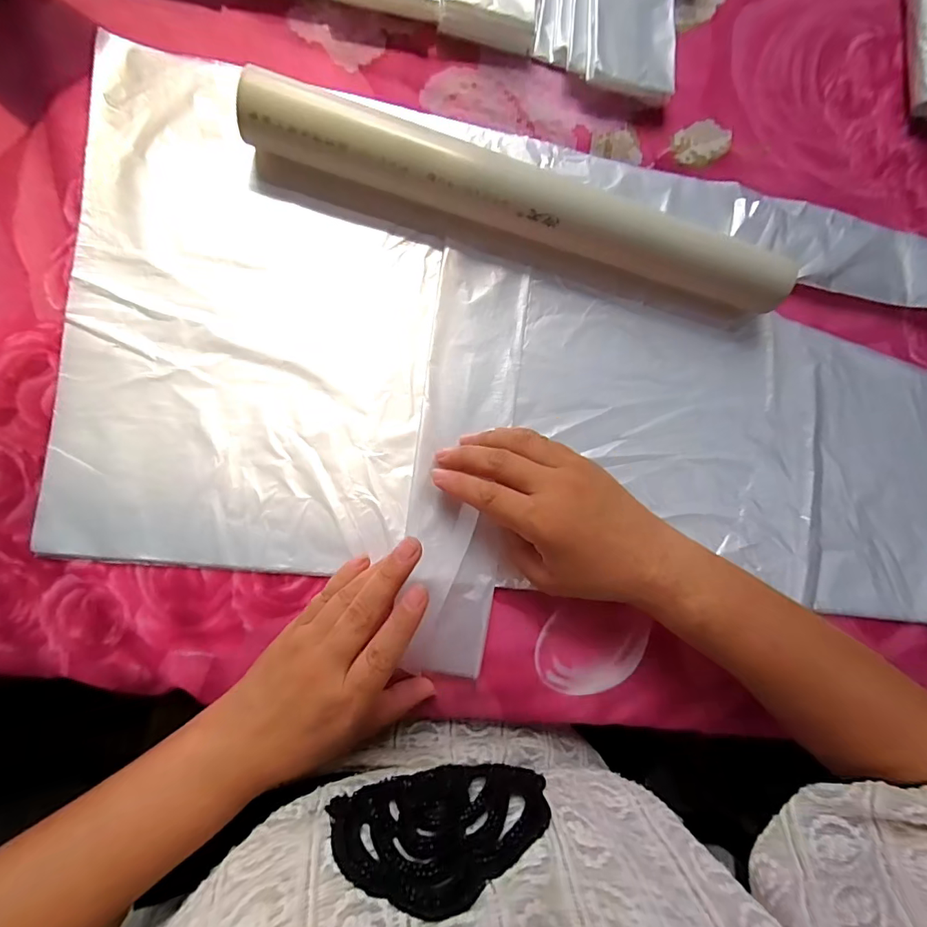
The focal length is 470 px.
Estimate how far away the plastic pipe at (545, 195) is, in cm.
29.8
